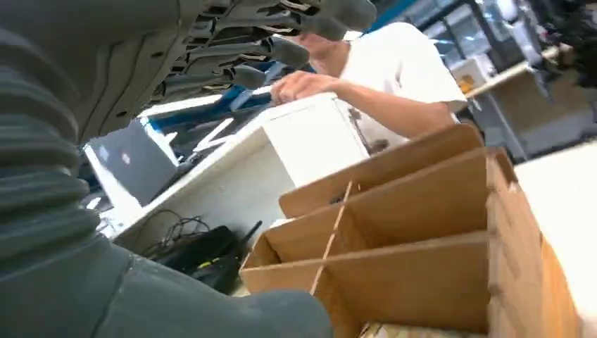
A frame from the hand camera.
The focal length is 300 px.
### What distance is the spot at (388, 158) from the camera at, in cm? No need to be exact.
The camera is 22 cm from the spot at (388, 158).

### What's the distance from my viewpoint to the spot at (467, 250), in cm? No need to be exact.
Roughly 13 cm from the viewpoint.

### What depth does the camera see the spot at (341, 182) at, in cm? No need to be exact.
Close to 25 cm.

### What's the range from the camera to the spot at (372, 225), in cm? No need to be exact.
Roughly 22 cm from the viewpoint.

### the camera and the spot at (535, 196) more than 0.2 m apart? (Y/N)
Y.

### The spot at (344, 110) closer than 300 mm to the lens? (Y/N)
N.

